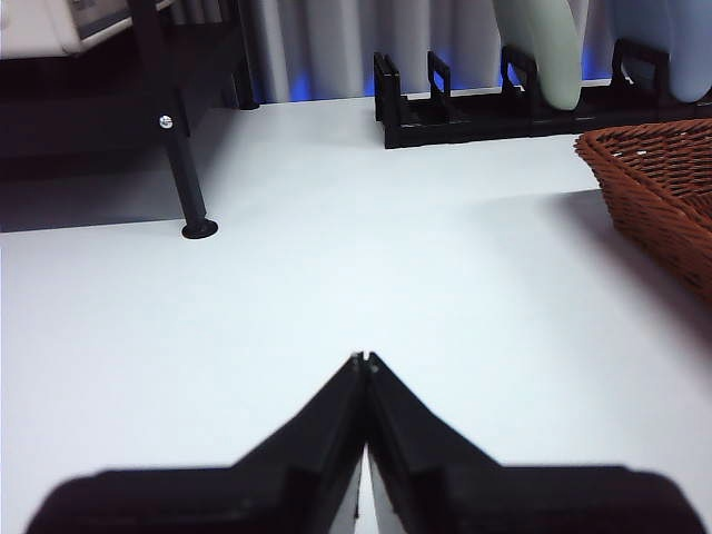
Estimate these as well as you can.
Operator: Please identify which of the point at (x=447, y=87) and the point at (x=306, y=80) is nearest the camera.
Robot: The point at (x=447, y=87)
Operator: Is distance camera to the point at (x=13, y=300) smaller than 20 cm?
Robot: No
Operator: Which object, the point at (x=325, y=478) or the point at (x=579, y=171), has more distance to the camera?
Robot: The point at (x=579, y=171)
Operator: Say which is nearer to the lens: the point at (x=243, y=58) or the point at (x=524, y=60).
Robot: The point at (x=524, y=60)
